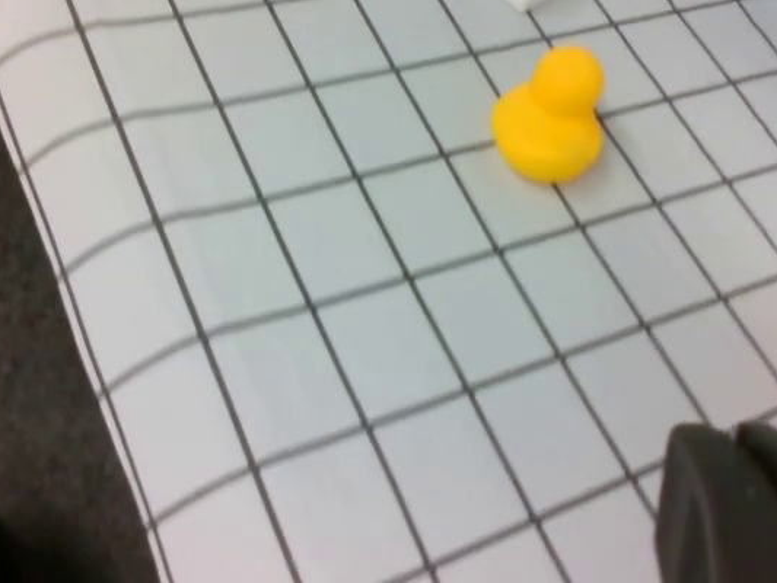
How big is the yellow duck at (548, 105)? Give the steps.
Real size: about 5.1 cm
Endpoints: (548, 51), (548, 182)
Size in the image = 182 - 51 = 131 px
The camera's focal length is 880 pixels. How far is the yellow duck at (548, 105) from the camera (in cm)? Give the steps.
Depth = focal length * real size / size in the image = 880 * 5.1 / 131 = 34.3 cm
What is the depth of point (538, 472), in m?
0.286
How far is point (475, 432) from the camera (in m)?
0.289
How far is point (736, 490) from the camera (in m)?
0.093
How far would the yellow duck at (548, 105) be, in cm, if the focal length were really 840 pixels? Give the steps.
Depth = focal length * real size / size in the image = 840 * 5.1 / 131 = 32.7 cm
